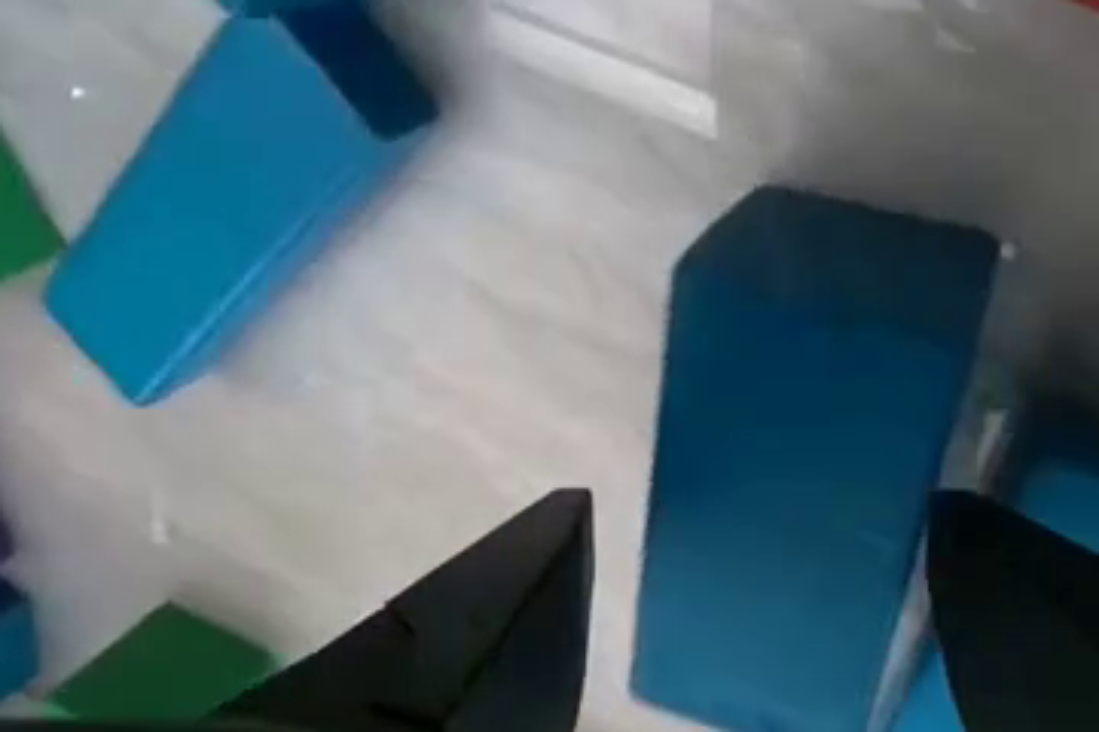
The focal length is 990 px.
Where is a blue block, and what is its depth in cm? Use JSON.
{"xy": [831, 291], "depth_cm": 9.4}
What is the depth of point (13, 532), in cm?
22.3
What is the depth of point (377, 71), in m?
0.124
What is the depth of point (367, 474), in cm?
17.0
